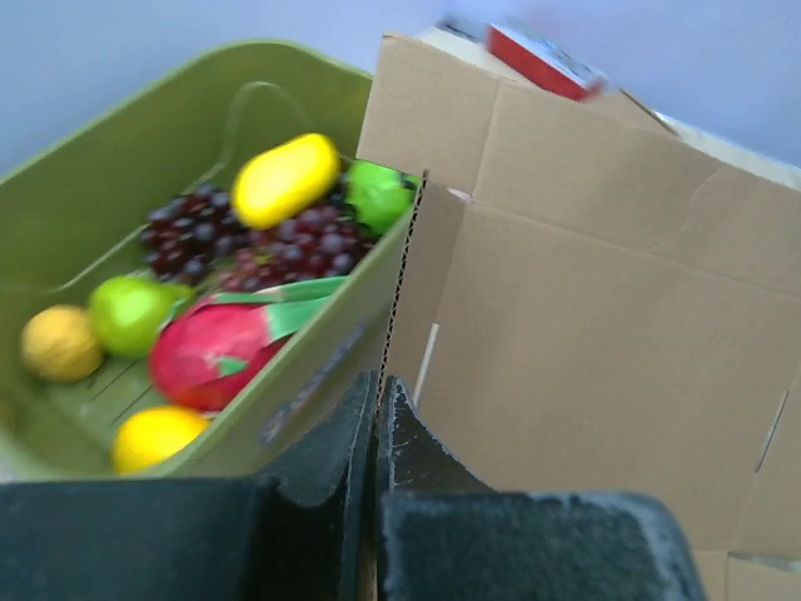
### which is nearer, the box near [596, 332] or the yellow mango-shaped fruit
box

### Do you know how wide the yellow mango-shaped fruit is (cm)? Round it. Digits only.
6

### how long the yellow mango-shaped fruit is (cm)? Round it. Digits only.
11

### How far does the green apple near [129, 306] lie from the point of view of this shot (cm)? Round it. Digits only.
39

